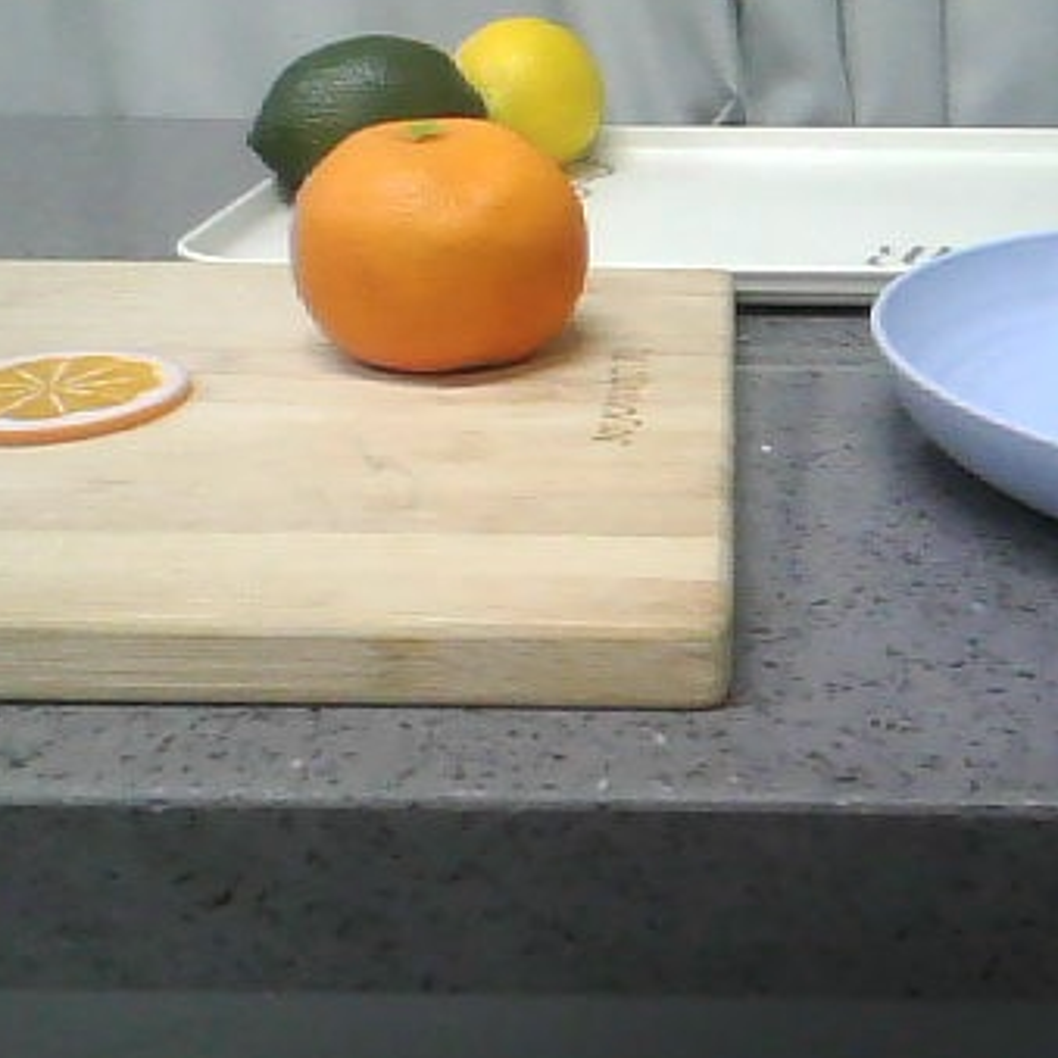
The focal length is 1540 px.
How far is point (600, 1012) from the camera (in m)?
0.283
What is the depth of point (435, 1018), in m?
0.284
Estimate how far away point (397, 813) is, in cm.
24.5
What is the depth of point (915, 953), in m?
0.253
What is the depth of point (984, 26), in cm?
80.6
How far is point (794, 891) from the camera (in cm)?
24.8
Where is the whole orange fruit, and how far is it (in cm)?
(422, 248), 35.5 cm
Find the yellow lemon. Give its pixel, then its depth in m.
(535, 79), 0.641 m
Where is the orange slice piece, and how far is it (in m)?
(82, 394), 0.363 m
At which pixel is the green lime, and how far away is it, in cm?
(332, 92), 58.6 cm
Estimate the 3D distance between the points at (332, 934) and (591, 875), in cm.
4.5
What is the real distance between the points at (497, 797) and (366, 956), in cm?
3.7
